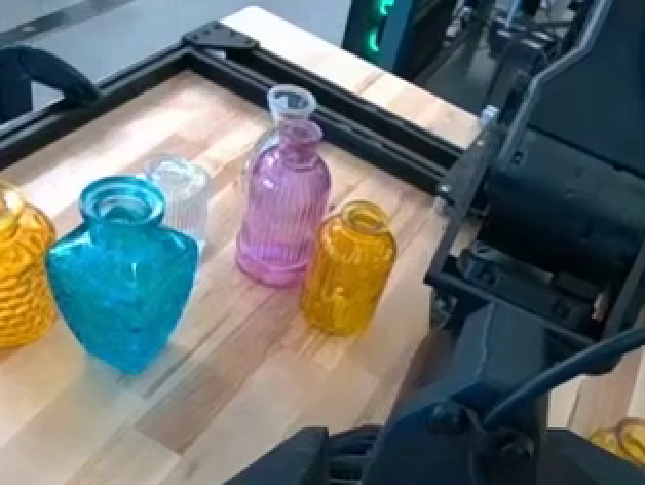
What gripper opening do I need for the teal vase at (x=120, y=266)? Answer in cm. 7.9 centimeters.
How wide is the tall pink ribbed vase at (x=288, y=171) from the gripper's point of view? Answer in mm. 56 millimeters.
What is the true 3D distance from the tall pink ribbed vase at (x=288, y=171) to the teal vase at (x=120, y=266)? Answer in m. 0.152 meters.
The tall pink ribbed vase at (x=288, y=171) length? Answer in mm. 128 millimeters.
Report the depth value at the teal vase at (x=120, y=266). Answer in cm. 38.2 centimeters.
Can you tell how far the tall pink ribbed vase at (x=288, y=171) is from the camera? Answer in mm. 481 millimeters.
